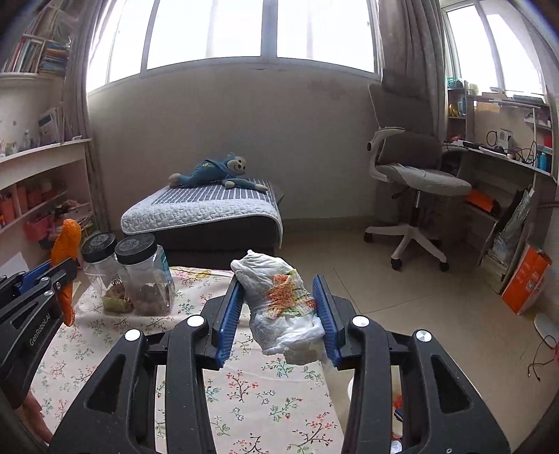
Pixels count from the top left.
If you slide a sheet of paper down over the printed photo from its top edge, which of the white tissue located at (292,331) or the blue plush toy gets hidden first? Answer: the blue plush toy
If the gripper always grabs whichever remaining object is closest to the camera, would it grab the blue plush toy later than the white tissue? Answer: yes
A helper must lay a rope straight from the camera to one object. Which requires the longest rope, the blue plush toy or the white tissue? Answer: the blue plush toy
